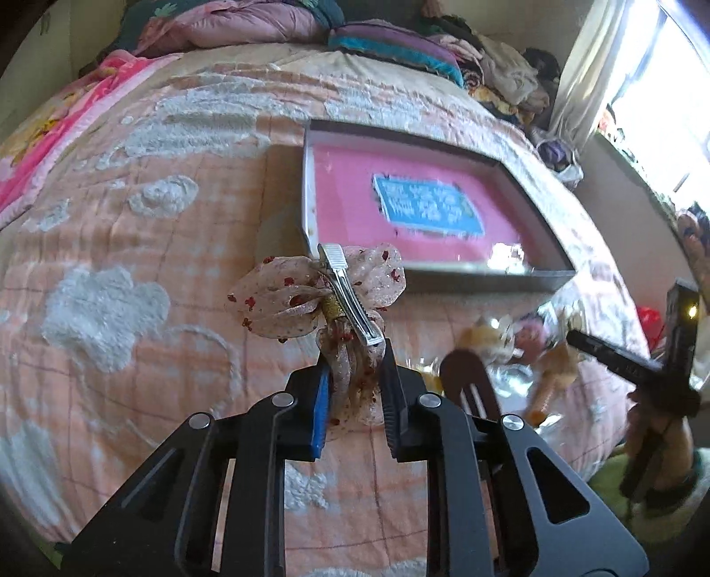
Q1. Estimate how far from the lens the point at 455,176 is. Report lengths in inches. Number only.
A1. 13.7

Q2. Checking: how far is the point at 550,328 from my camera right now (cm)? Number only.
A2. 20.7

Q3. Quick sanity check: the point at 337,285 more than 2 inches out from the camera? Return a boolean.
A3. true

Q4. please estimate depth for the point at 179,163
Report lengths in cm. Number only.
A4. 24.1

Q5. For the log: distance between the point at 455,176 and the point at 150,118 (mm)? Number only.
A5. 497

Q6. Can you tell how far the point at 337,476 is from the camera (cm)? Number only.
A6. 13.5

